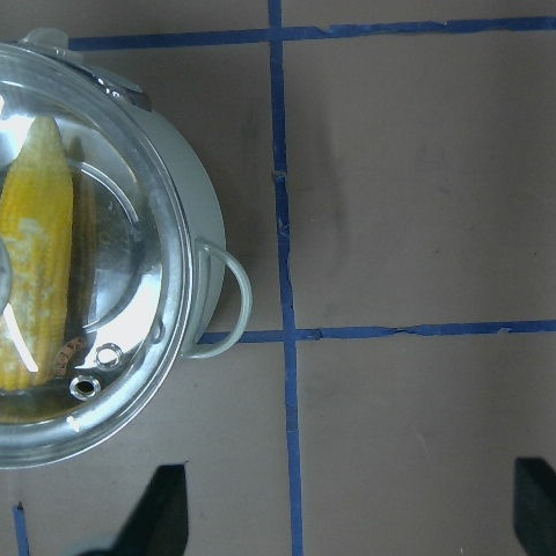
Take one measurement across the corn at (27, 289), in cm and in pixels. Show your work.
Real size ≈ 17.5 cm
Edge pixels: (14, 389), (50, 118)
Size in the image = √((50 - 14)² + (389 - 118)²) = 273 px
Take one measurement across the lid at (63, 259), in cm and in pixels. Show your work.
Real size ≈ 22.4 cm
Edge pixels: (63, 64), (63, 458)
Size in the image = 458 - 64 = 394 px
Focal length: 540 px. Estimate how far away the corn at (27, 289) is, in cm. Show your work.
Distance from the camera = focal length · real size / size in the image = 540 · 17.5 / 273 = 34.6 cm
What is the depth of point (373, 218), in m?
0.428
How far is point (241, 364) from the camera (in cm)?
44.7
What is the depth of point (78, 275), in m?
0.367
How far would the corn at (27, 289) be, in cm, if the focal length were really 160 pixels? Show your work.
Distance from the camera = focal length · real size / size in the image = 160 · 17.5 / 273 = 10.3 cm
